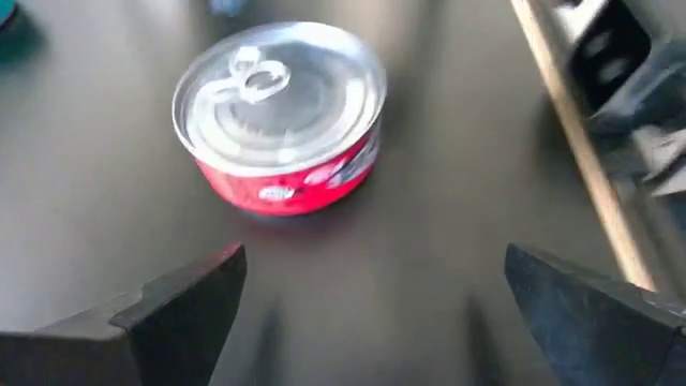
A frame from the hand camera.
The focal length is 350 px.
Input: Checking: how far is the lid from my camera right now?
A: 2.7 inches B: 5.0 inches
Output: B
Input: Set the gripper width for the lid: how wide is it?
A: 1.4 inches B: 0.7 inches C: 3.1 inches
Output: C
